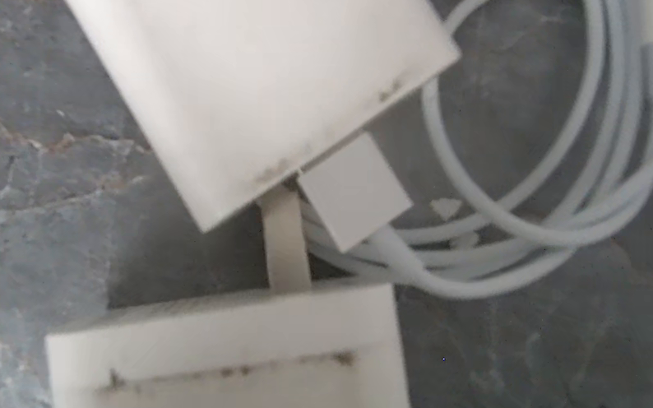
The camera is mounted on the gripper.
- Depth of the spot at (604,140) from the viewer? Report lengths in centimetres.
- 12.0 centimetres.
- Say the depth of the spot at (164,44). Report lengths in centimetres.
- Close to 7.7 centimetres.
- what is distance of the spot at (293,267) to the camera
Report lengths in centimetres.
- 9.2 centimetres from the camera.
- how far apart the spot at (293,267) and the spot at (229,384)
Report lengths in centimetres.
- approx 2.2 centimetres
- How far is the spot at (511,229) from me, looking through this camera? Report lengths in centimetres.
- 11.0 centimetres or so.
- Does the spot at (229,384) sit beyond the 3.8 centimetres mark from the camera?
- yes
